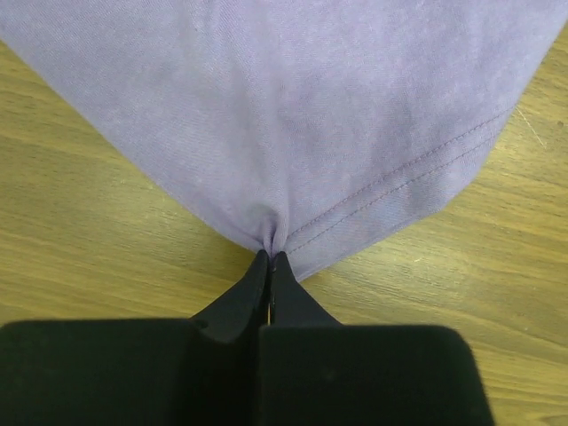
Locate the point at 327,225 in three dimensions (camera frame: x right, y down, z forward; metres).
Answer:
(0.017, 0.003, 0.147)

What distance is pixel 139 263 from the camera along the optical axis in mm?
149

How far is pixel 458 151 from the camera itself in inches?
5.41

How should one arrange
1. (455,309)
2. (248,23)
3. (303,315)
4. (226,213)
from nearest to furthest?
(303,315) → (248,23) → (226,213) → (455,309)

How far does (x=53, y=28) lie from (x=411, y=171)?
141 mm

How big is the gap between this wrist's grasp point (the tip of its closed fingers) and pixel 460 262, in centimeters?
8.6

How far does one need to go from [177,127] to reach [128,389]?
116mm

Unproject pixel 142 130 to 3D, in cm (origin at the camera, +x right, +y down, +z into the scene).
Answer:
(-5.5, -3.4, 13.2)

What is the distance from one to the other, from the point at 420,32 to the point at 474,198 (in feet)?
0.234

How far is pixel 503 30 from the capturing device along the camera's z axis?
0.125m

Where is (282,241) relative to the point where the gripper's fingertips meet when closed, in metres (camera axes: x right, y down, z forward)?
(0.004, -0.006, -0.004)

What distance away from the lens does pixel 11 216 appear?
5.50 inches

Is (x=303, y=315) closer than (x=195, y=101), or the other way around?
(x=303, y=315)

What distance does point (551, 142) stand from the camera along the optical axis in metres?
0.143

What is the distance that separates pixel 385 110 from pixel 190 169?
7.9cm

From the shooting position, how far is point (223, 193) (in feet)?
0.459

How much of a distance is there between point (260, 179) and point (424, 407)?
11.6cm

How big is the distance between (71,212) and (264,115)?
88 mm

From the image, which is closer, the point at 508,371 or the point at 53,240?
the point at 53,240

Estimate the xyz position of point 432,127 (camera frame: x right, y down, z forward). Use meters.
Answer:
(0.057, -0.036, 0.135)

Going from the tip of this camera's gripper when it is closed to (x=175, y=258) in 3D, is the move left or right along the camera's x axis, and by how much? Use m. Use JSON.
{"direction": "left", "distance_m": 0.042}

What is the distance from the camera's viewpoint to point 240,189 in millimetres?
140

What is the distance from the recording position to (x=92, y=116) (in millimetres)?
130

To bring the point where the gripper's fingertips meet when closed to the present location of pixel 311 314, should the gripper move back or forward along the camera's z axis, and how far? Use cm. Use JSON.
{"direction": "back", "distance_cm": 6.6}

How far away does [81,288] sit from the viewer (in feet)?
0.497

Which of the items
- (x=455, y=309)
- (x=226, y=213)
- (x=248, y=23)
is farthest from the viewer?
(x=455, y=309)
